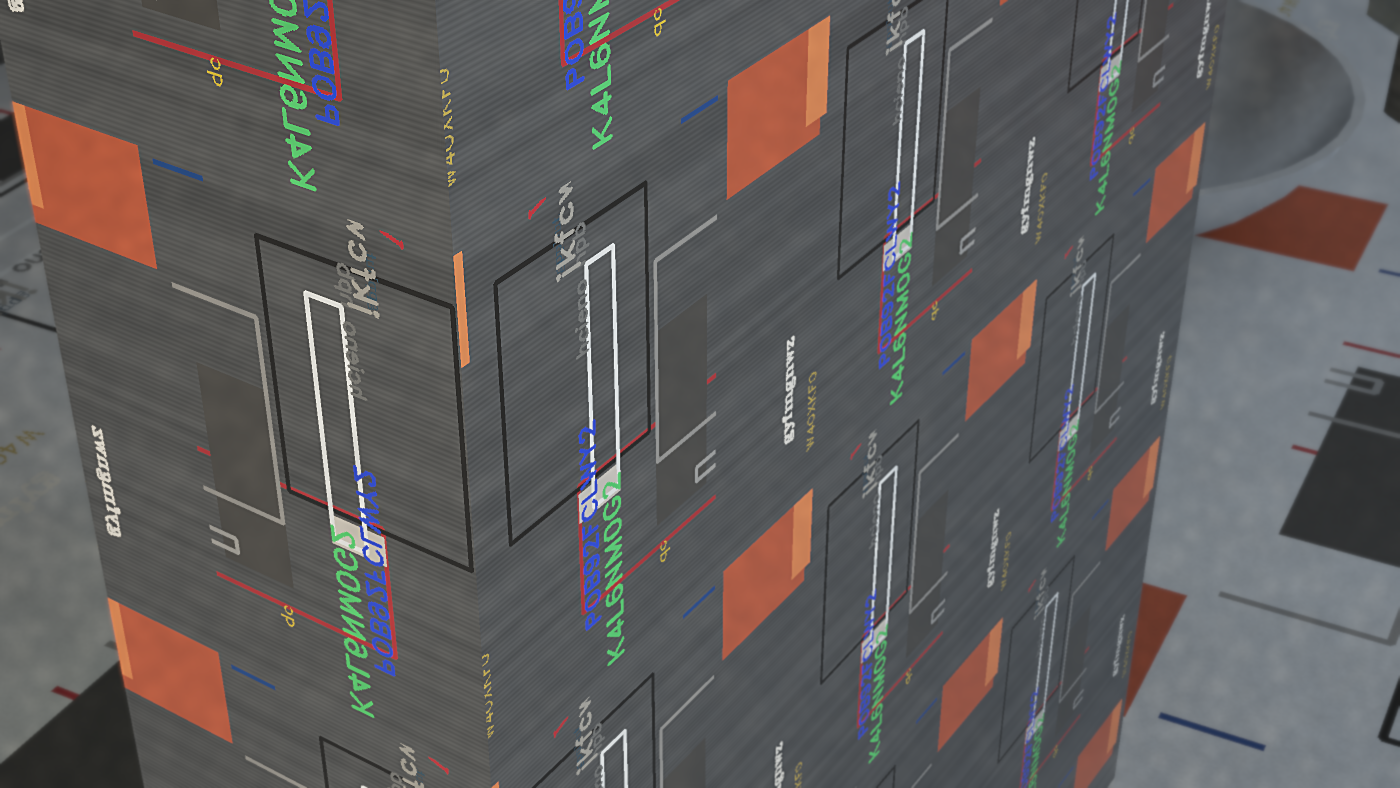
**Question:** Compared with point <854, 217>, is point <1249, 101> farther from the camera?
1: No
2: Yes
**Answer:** 2

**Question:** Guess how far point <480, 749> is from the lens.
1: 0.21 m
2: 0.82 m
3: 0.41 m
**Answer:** 1

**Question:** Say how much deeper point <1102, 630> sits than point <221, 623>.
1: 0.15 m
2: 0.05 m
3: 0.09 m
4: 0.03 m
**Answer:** 1

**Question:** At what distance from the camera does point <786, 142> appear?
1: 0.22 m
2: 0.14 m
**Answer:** 1

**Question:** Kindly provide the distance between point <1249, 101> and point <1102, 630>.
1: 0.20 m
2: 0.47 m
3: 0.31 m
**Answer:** 3

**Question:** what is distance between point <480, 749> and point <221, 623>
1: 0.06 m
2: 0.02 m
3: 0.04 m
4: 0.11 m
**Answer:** 3

